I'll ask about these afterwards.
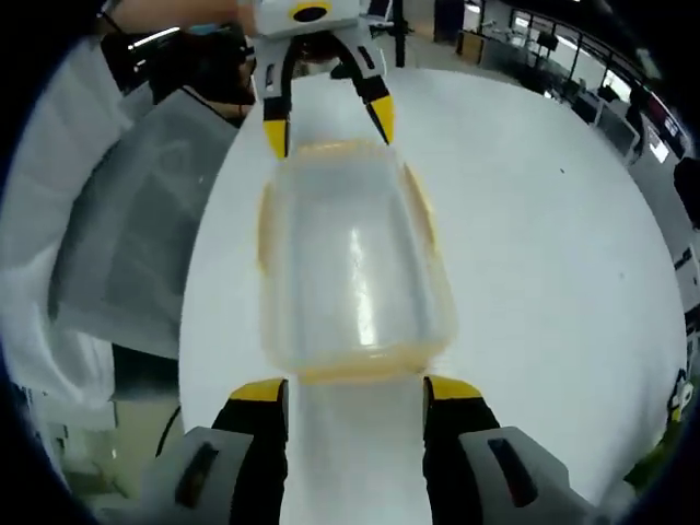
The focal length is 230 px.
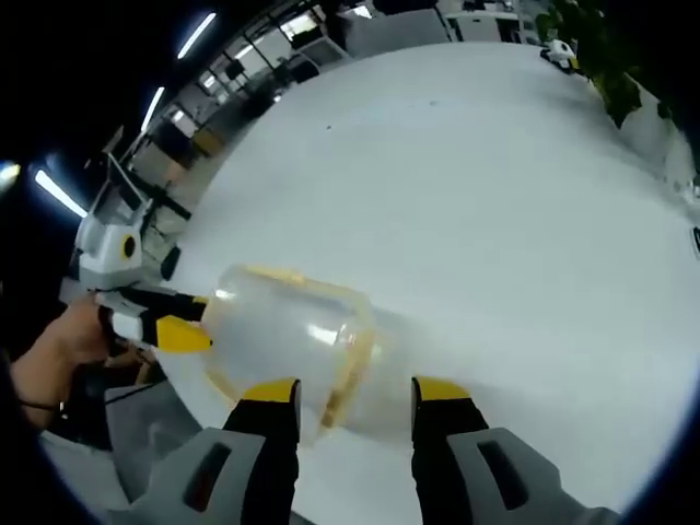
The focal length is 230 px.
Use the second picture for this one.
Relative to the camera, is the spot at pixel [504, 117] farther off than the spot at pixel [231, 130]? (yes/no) No
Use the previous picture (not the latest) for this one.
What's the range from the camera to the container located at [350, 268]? 19.1 centimeters
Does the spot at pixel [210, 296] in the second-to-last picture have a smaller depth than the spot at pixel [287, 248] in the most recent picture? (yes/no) Yes
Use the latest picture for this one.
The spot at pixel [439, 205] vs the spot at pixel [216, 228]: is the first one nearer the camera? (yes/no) Yes
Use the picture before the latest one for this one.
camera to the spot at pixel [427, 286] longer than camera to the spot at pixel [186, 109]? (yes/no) No
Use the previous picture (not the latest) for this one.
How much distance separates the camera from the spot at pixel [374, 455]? 13.9 centimeters
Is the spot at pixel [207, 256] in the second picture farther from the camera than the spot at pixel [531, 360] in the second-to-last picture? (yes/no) Yes
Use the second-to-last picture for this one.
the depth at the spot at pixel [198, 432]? 4.7 centimeters
